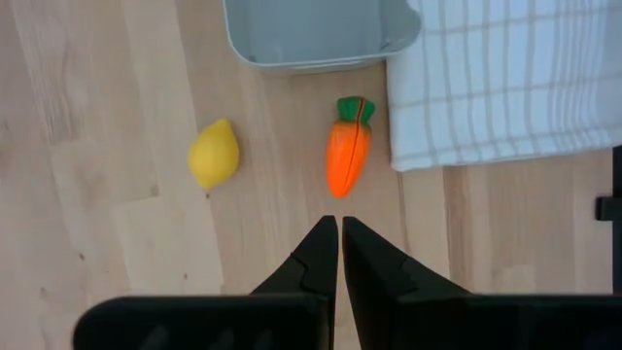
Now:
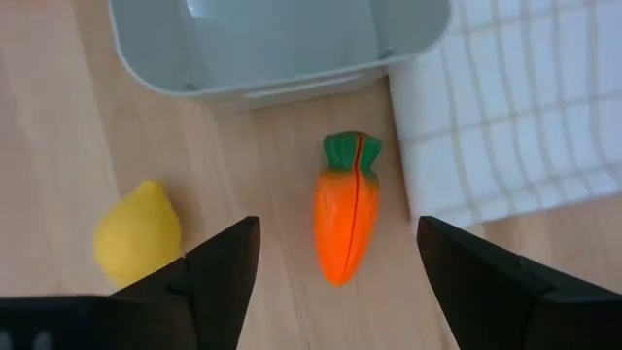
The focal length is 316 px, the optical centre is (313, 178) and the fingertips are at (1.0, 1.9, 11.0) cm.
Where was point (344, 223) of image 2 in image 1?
[346, 156]
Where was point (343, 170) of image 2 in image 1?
[349, 121]
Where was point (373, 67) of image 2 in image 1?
[371, 58]
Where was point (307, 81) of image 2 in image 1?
[331, 63]
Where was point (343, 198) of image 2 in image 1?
[347, 139]
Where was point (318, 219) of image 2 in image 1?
[329, 152]
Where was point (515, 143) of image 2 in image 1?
[469, 114]
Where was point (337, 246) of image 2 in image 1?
[340, 170]
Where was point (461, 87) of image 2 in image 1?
[435, 71]
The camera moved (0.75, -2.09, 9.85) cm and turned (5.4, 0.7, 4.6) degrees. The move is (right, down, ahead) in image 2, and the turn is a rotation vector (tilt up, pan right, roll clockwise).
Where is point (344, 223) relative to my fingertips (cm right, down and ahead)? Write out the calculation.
In image 1: (346, 156)
Lens distortion: small
With the camera's turn undone = (346, 156) rotated by (-5.4, -0.7, -4.6) degrees = (341, 183)
Parallax in y = 183 - 223 = -40 px
Pixels from centre = 183 - 178 = 5 px
Depth = (focal length * move down - pixels from centre * move ahead) / parallax = (316 * (-2.09) - 5 * 9.85) / (-40) = (-660.44 - 49.25) / (-40) = -709.69 / (-40) = 17.7 cm
Right of the camera = (x - centre x) * depth / focal length = (344 - 313) * 17.7 / 316 = 1.7 cm
Down from the camera = (y - centre y) * depth / focal length = (223 - 178) * 17.7 / 316 = 2.5 cm
From the fingertips = (right, down, depth) - fingertips = (1.7, 2.5, 17.7) - (1.0, 1.9, 11.0) = (0.7, 0.6, 6.7) cm
If I closed now, would that point be between the fingertips? no
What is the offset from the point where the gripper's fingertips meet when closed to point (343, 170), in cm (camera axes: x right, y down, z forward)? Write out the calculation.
In image 1: (349, 121)
Lens distortion: small
With the camera's turn undone = (349, 121) rotated by (-5.4, -0.7, -4.6) degrees = (341, 149)
Parallax in y = 149 - 170 = -21 px
Pixels from centre = 149 - 178 = -29 px
Depth = (focal length * move down - pixels from centre * move ahead) / parallax = (316 * (-2.09) - (-29) * 9.85) / (-21) = (-660.44 - (-285.65)) / (-21) = -374.79 / (-21) = 17.8 cm
Right of the camera = (x - centre x) * depth / focal length = (343 - 313) * 17.8 / 316 = 1.7 cm
Down from the camera = (y - centre y) * depth / focal length = (170 - 178) * 17.8 / 316 = -0.5 cm
From the fingertips = (right, down, depth) - fingertips = (1.7, -0.5, 17.8) - (1.0, 1.9, 11.0) = (0.7, -2.4, 6.8) cm
If I closed now, would that point be between the fingertips? no
